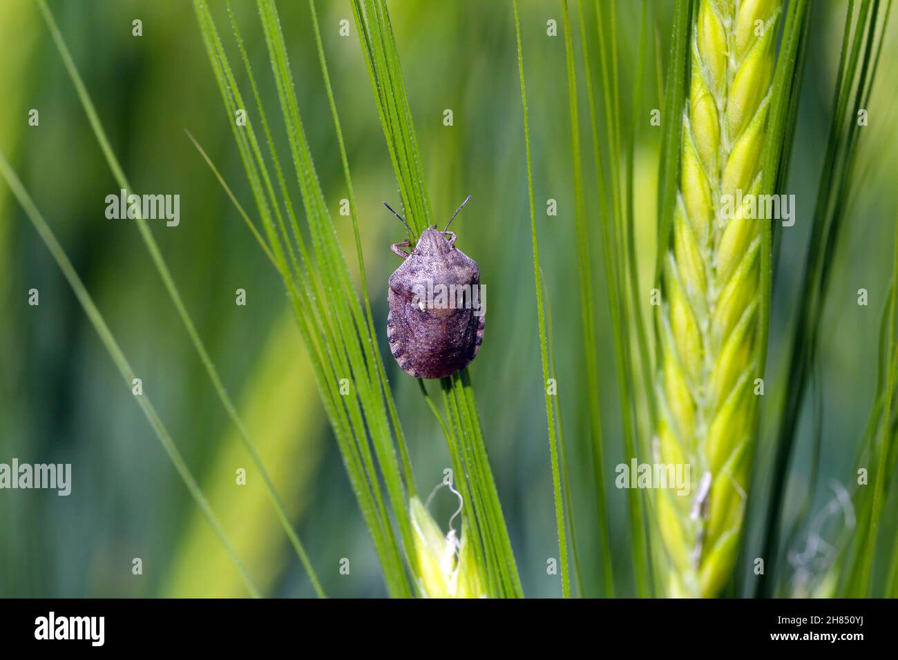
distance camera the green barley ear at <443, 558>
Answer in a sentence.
That's 5.0 centimetres.

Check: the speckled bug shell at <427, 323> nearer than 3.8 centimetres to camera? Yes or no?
No

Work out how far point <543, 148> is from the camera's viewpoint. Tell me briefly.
About 6.1 centimetres.

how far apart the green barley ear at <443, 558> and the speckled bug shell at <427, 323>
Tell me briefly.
About 1.8 centimetres.

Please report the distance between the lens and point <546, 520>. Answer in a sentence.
It's 6.5 centimetres away.

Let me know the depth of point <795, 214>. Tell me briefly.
Roughly 6.2 centimetres.

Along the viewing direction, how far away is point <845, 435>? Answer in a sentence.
It's about 6.4 centimetres away.

